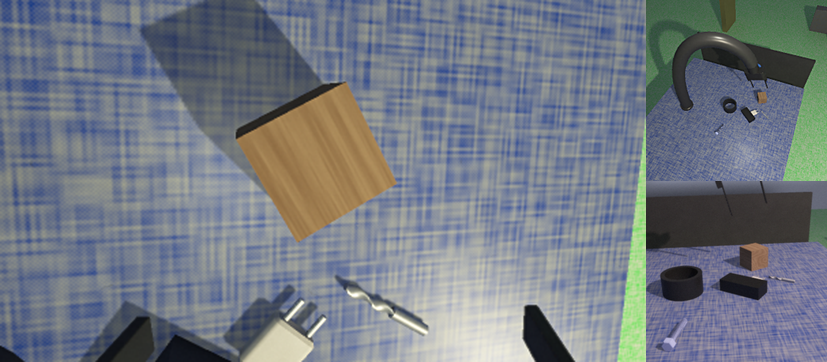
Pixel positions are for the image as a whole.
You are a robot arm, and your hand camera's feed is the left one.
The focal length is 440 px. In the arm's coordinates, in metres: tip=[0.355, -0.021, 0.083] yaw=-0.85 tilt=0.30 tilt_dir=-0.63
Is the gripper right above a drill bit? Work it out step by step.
Drill bit: at (386, 308)
Going straight down, the gripper lands at: (289, 212)
Error right in the picture ≈ 0.065 m
Error up in the picture ≈ -0.086 m
Picture right, in the arm's axes = (cos(yaw), sin(yaw)) = (cos(-0.85), sin(-0.85)) = (0.660, -0.751)
Picture up, in the arm's axes = (-sin(yaw), cos(yaw)) = (0.751, 0.660)
Move = error right · picture right + error up · picture up = 0.065 · (0.660, -0.751) + (-0.086) · (0.751, 0.660) = (-0.022, -0.106) m
New position = tip + move = (0.355, -0.021) + (-0.022, -0.106) = (0.333, -0.127) m
Length of the move = √((-0.022)² + (-0.106)²) = 0.108 m
Lined up (within 0.02 m)? 0.108 ≥ 0.02, so no
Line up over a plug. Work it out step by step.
Plug: at (278, 346)
Going straight down, the gripper lands at: (289, 212)
Error right in the picture ≈ -0.006 m
Error up in the picture ≈ -0.095 m
Picture right, in the arm's axes = (cos(yaw), sin(yaw)) = (cos(-0.85), sin(-0.85)) = (0.660, -0.751)
Picture up, in the arm's axes = (-sin(yaw), cos(yaw)) = (0.751, 0.660)
Move = error right · picture right + error up · picture up = -0.006 · (0.660, -0.751) + (-0.095) · (0.751, 0.660) = (-0.075, -0.058) m
New position = tip + move = (0.355, -0.021) + (-0.075, -0.058) = (0.280, -0.079) m
Length of the move = √((-0.075)² + (-0.058)²) = 0.095 m
Already lined up (within 0.02 m)? 0.095 ≥ 0.02, so no
